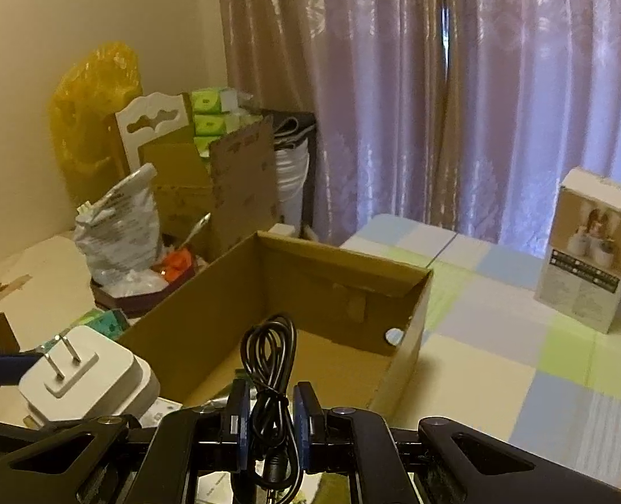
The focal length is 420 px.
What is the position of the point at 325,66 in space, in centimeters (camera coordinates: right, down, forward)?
(7.0, -74.0, 159.2)

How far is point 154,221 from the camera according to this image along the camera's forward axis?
3.709 feet

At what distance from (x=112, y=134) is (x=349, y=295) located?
1.149 meters

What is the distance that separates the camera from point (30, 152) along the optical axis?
1275 mm

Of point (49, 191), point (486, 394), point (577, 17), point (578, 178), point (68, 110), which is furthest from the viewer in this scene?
point (49, 191)

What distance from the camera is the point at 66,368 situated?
18.0 cm

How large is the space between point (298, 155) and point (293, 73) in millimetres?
417

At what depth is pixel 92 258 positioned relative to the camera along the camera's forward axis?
103.0cm

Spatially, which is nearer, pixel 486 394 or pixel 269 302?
pixel 486 394

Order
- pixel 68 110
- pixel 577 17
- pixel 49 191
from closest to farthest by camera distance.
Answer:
pixel 577 17 < pixel 68 110 < pixel 49 191

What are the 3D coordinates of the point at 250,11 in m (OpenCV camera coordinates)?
(-0.240, -1.083, 1.682)

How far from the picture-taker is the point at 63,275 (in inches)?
46.91

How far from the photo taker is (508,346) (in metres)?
0.496

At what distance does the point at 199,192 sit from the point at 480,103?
38.61 inches

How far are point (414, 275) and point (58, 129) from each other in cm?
139.8

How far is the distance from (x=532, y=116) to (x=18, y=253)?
192.4 centimetres

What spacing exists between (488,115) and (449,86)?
6.63 inches

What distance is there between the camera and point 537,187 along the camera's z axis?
1.380m

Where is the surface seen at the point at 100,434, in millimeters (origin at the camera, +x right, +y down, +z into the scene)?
(-44, 38, 77)

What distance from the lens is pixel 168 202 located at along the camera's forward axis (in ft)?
3.994

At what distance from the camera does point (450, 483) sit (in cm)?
6.6

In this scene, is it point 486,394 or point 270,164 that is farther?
point 270,164

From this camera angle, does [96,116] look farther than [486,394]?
Yes
